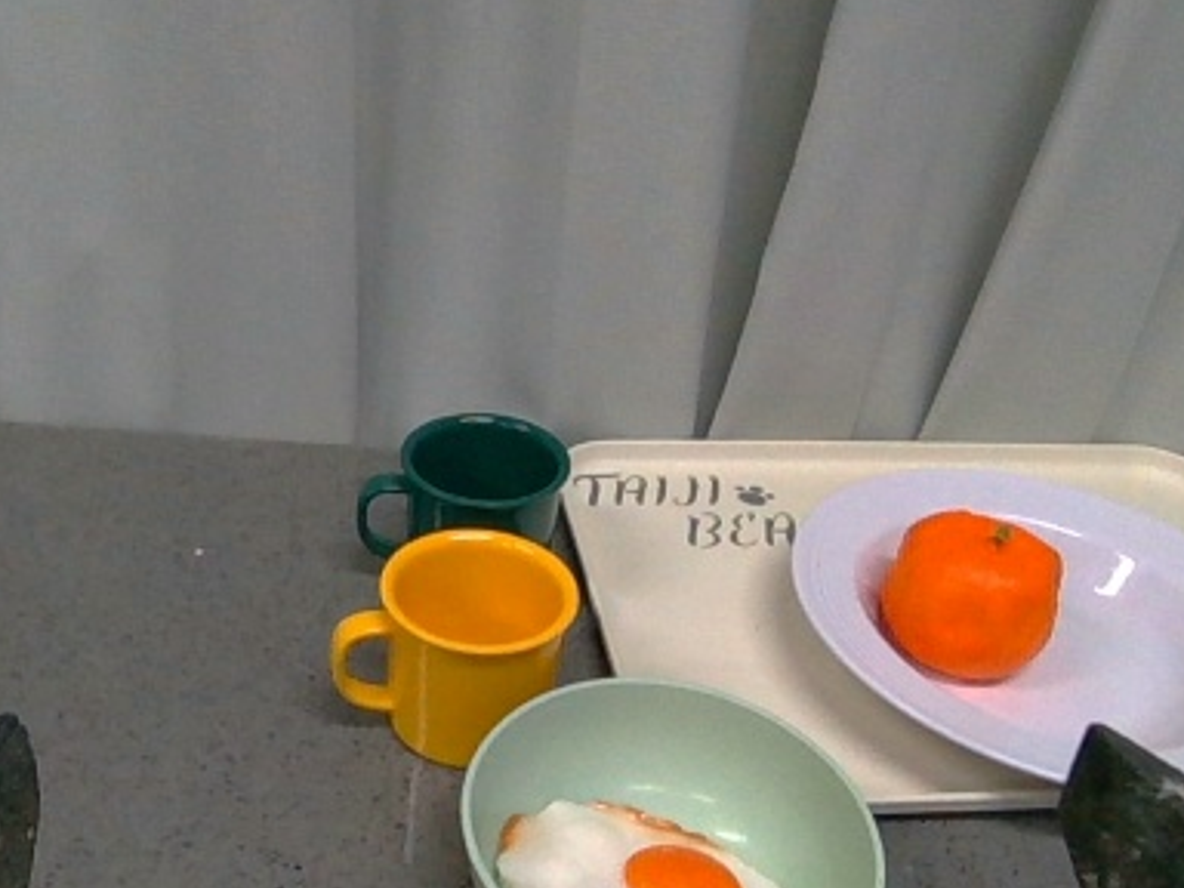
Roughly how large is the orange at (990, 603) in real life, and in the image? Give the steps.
Actual size: about 7.1 cm
Opposite edges: (891, 564), (1054, 629)
Size in pixels = sqrt((1054 - 891)^2 + (629 - 564)^2) = 175 px
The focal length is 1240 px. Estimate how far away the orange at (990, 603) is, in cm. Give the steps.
Depth = focal length * actual size / size in pixels = 1240 * 7.1 / 175 = 50.3 cm
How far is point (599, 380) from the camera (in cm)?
67.2
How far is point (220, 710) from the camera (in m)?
0.515
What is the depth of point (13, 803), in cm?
9.4
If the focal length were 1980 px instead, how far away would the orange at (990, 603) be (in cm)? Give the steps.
Depth = focal length * actual size / size in pixels = 1980 * 7.1 / 175 = 80.3 cm
